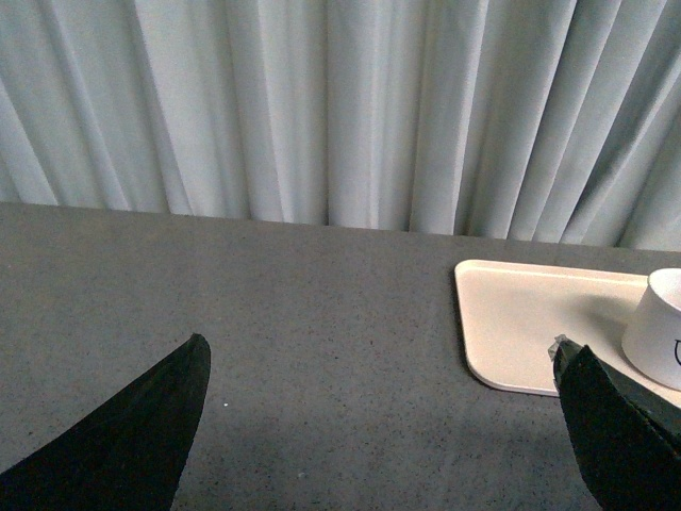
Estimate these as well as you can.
- Would the gripper have to move left or right to meet the mug?
- Right.
- What's the sideways correction so the jaws line up with the plate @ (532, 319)? Report lengths in cm.
- Right: 21.2 cm.
- how far forward along the gripper's axis is the mug relative to the finger tips
Report lengths in cm.
- 21.8 cm.
